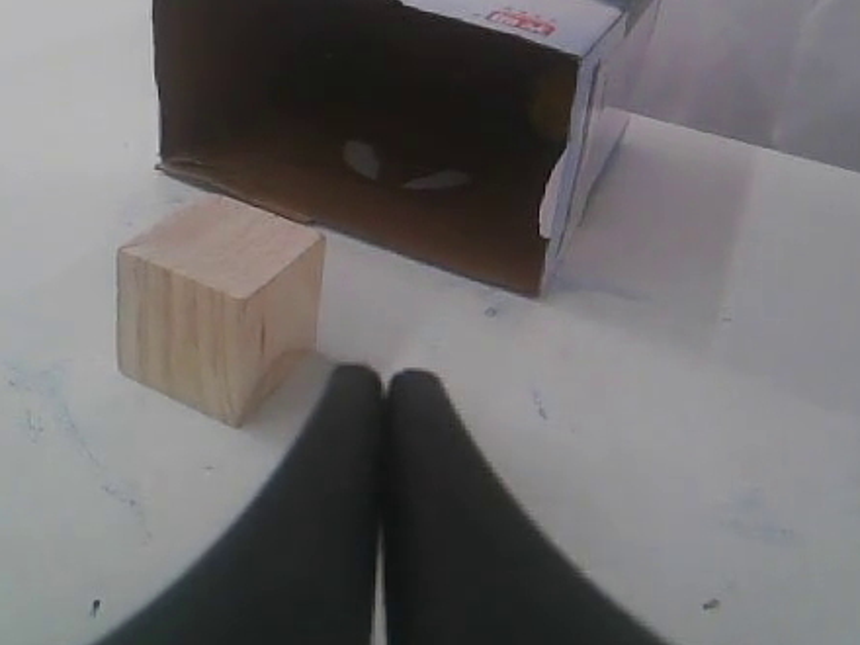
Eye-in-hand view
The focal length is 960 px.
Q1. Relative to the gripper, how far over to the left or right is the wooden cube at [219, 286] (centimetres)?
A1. Left: 5.8 centimetres.

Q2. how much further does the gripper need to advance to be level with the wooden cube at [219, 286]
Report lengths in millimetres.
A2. 221 millimetres.

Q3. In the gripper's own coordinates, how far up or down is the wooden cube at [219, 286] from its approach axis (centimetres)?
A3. Down: 8.8 centimetres.

